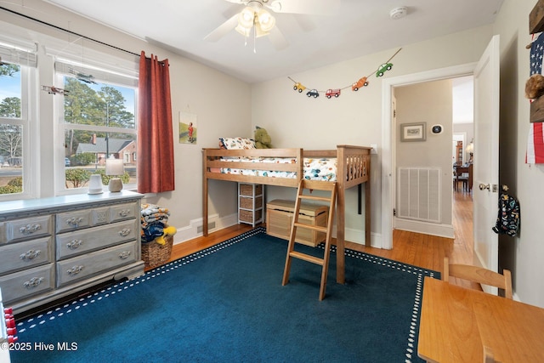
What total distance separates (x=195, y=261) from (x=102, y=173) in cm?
139

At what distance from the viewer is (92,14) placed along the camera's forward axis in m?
2.28

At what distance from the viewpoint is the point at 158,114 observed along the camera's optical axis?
2832 millimetres

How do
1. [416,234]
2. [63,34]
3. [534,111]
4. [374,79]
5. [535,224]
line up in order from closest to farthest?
[534,111] → [535,224] → [63,34] → [374,79] → [416,234]

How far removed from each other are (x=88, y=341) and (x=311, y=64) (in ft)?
11.8

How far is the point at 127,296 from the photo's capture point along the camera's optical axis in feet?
6.55

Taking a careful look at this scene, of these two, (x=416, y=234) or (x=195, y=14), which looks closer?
(x=195, y=14)

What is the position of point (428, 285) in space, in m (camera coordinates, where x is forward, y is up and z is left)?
(1.04, -0.44, -0.66)

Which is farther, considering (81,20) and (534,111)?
(81,20)

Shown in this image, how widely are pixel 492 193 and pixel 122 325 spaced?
2.75 meters

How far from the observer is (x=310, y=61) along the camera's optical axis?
329 centimetres

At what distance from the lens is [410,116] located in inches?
149

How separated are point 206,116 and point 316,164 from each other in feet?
6.20

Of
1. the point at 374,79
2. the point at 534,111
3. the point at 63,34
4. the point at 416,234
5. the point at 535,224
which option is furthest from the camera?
the point at 416,234

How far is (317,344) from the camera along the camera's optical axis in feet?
4.90

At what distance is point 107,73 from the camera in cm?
258

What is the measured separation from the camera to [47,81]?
2172 millimetres

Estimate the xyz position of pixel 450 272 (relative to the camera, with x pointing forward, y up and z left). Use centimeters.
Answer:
(116, -43, -84)

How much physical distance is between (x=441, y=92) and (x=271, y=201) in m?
2.95

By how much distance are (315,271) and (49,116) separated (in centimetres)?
283

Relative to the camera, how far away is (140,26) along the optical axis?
8.15ft

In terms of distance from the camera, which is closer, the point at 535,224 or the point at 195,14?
the point at 535,224

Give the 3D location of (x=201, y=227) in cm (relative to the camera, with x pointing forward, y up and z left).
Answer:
(354, -66, 102)
